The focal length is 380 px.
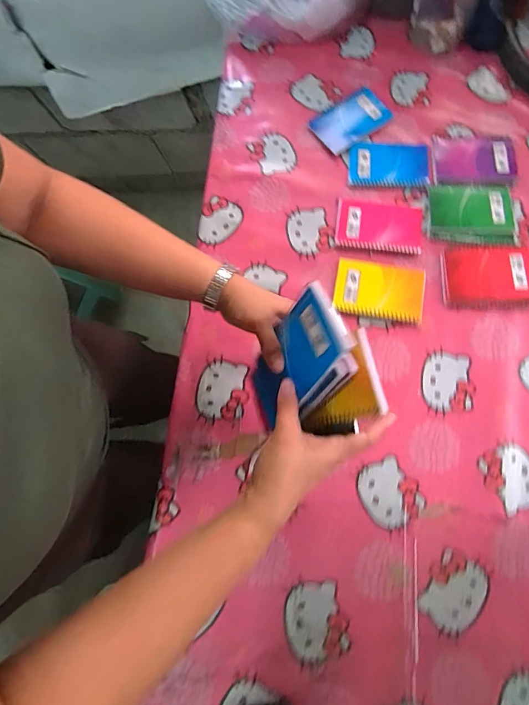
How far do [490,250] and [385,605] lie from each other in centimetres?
49.2

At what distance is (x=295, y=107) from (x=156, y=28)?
0.439 meters

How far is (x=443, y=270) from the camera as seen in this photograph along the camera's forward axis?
20.81 inches

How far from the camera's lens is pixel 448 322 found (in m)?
0.517

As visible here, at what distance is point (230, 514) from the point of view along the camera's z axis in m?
0.365

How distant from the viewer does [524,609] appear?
0.468m

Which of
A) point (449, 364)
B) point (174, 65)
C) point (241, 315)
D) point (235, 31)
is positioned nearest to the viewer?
point (241, 315)

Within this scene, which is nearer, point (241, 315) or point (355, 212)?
point (241, 315)

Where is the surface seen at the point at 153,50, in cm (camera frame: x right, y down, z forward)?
(-24.9, -71.3, 82.9)

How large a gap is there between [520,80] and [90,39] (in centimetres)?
91.7

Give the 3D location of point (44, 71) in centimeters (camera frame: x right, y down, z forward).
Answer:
(-51.4, -69.1, 90.9)

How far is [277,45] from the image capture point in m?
0.630

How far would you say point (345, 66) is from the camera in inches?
24.02

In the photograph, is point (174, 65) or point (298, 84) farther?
point (174, 65)

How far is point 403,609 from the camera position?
491 millimetres

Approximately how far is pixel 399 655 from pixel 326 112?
0.783m

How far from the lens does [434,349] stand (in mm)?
520

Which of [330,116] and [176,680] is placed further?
[330,116]

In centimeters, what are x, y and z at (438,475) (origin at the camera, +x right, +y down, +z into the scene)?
(23.5, 15.1, 50.0)

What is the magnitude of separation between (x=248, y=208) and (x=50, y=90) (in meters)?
0.745

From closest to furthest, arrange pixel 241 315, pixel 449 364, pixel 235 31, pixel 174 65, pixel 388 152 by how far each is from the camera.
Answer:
pixel 241 315, pixel 449 364, pixel 388 152, pixel 235 31, pixel 174 65

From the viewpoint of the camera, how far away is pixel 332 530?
1.734 ft

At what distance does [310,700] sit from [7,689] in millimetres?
336
